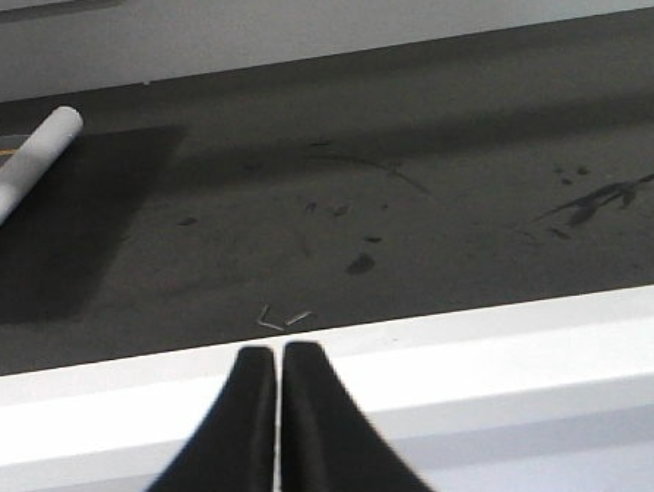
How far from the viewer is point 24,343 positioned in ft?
1.442

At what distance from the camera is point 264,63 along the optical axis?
1.048 metres

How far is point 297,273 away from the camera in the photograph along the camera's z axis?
48.7 cm

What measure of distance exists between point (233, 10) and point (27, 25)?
0.962 ft

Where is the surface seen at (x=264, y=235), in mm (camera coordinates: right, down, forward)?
(-48, -8, 544)

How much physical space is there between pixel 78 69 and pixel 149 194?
477 mm

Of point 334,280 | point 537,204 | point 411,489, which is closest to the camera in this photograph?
point 411,489

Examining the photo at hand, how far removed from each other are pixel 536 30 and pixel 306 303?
744 millimetres

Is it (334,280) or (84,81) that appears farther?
(84,81)

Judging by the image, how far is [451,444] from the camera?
362 millimetres

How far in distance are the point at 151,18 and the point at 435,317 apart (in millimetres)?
770

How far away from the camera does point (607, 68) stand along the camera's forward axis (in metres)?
0.825

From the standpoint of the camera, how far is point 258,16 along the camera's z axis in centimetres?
101.1

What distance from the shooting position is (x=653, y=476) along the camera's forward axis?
1.281 feet

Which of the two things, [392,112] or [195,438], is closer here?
[195,438]

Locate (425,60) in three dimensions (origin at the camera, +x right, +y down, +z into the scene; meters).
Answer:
(0.130, -0.247, 0.959)

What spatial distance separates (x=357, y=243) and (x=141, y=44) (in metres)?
0.646

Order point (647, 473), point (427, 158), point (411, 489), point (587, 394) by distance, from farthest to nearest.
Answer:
point (427, 158)
point (647, 473)
point (587, 394)
point (411, 489)

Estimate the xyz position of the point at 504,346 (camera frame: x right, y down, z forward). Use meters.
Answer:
(0.087, 0.050, 0.365)

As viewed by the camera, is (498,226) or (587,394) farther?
(498,226)

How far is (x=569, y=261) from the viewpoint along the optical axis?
1.527 feet

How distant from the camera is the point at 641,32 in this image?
3.102ft

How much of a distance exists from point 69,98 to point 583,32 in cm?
71.9
